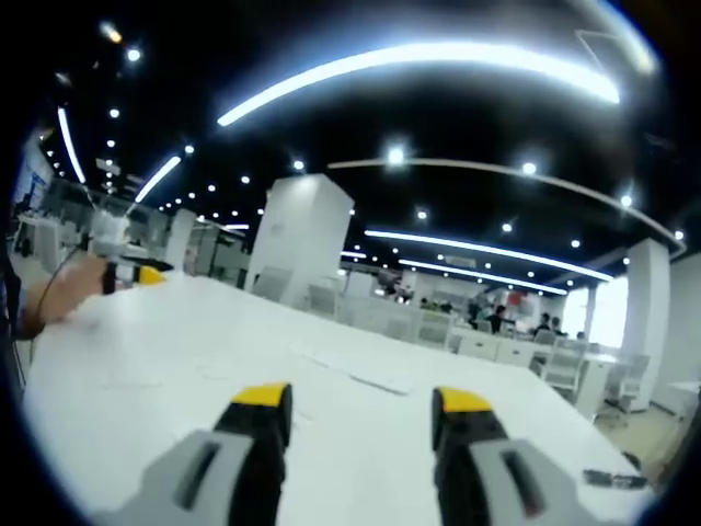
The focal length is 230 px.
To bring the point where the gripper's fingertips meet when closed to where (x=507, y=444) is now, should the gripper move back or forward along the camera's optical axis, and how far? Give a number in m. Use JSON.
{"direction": "back", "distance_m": 0.078}

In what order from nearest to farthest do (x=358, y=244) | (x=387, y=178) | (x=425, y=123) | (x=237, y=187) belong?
(x=425, y=123)
(x=387, y=178)
(x=237, y=187)
(x=358, y=244)

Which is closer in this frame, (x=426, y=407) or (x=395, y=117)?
(x=426, y=407)

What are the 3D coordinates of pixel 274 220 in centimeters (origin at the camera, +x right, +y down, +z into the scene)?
(-114.8, -80.0, 298.4)

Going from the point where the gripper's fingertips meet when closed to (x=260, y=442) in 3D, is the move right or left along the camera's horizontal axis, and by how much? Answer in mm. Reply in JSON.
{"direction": "left", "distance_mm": 44}

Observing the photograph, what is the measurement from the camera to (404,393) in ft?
1.264

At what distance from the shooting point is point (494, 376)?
55.1 cm

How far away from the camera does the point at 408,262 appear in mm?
5190

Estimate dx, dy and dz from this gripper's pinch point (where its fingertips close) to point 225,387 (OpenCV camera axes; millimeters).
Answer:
(-195, 96, 129)

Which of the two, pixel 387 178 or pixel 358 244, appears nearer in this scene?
pixel 387 178

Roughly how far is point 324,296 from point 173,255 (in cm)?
445.6

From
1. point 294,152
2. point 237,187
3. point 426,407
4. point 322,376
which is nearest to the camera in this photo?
point 426,407

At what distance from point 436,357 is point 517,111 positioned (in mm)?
2454

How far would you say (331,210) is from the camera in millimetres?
3131

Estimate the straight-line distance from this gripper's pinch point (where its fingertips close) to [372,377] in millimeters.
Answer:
352

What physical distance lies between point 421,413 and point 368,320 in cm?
118.0

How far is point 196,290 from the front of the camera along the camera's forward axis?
2.826 ft

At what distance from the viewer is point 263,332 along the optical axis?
22.97 inches

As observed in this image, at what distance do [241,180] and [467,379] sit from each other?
439.0 cm

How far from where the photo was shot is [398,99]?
174.5 centimetres

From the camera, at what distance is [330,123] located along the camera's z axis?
2219 mm

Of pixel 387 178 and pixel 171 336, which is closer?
pixel 171 336

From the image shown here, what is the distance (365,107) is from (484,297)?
435.5cm

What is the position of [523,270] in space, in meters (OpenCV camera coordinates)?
(3.929, -0.203, 4.469)

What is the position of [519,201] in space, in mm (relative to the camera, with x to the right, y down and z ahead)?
(2598, -1243, 2882)

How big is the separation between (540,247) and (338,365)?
5454mm

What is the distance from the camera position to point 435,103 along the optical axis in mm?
1702
